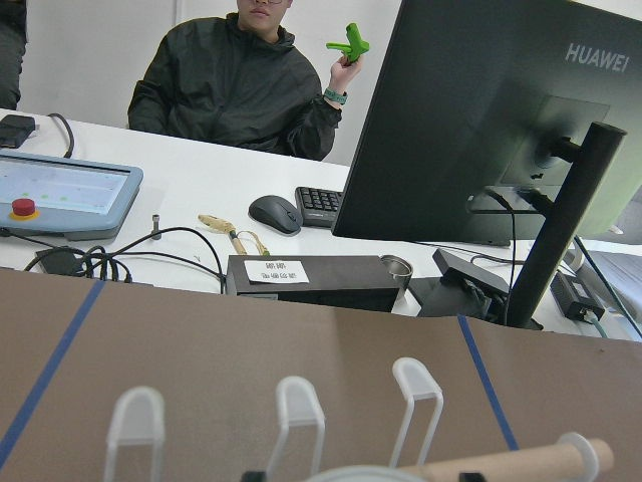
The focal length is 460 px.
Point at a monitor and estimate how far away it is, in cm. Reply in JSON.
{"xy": [487, 80], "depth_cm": 51.0}
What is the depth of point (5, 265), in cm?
61.7
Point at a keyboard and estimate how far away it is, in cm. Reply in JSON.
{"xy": [317, 205], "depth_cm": 91.2}
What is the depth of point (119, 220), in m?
0.713
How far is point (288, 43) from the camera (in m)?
1.426
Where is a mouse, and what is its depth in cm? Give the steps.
Pixel: (275, 211)
Edges: (253, 201), (301, 224)
Span in the image = √((301 − 253)² + (224 − 201)²) = 53 px
Actual span ≈ 9.9 cm
Distance from the camera = focal length × actual span ÷ span in the image = 460 × 9.9 ÷ 53 = 85.9 cm
